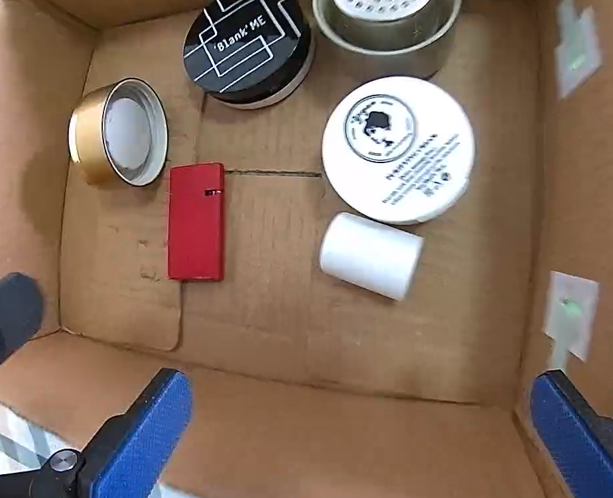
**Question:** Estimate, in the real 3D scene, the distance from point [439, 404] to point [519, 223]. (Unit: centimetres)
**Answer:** Roughly 10.4 cm

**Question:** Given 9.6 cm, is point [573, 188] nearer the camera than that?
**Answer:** No

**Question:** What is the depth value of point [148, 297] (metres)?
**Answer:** Roughly 0.248 m

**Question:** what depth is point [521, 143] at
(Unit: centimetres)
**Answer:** Roughly 18.7 cm

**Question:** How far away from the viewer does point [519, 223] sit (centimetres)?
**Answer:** Roughly 18.8 cm

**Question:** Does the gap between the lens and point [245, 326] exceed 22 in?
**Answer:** No

